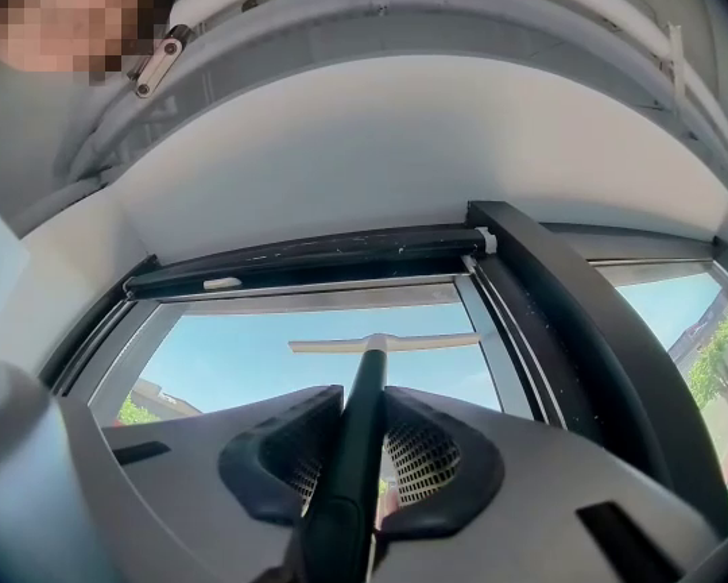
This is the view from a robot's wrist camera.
Estimate the camera's range to the spot at pixel [549, 262]. I need it in metres. A rough figure will do. -> Looks like 0.18 meters.
Estimate the camera's range to the spot at pixel [251, 248]. I need it in metres. A rough figure will do. -> Looks like 0.43 meters.
Estimate the camera's range to the spot at pixel [298, 201]. I need it in metres. A rough figure will do. -> Looks like 0.37 meters.
Estimate the camera's range to the handle near [353, 444]. I need it in metres. A rough figure will do. -> Looks like 0.08 meters.
Estimate the camera's range to the spot at pixel [314, 265]. I need it in metres. A rough figure will do. -> Looks like 0.28 meters.
Estimate the camera's range to the spot at pixel [538, 282]. I need it in metres. A rough figure will do. -> Looks like 0.18 meters.
